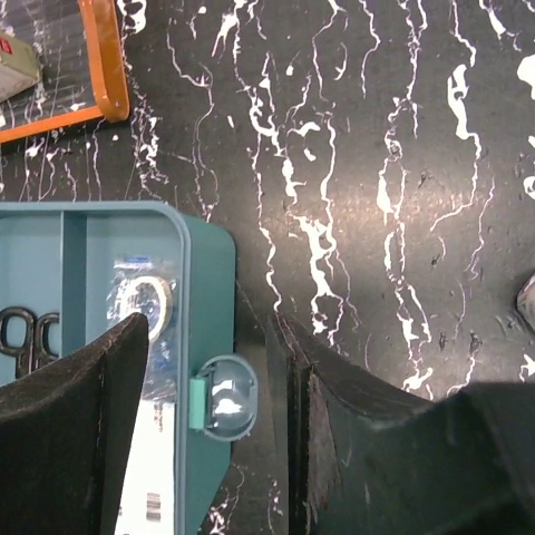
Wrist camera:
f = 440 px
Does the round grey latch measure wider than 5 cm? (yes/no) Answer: No
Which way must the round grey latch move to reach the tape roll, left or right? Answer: left
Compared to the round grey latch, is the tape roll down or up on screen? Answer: up
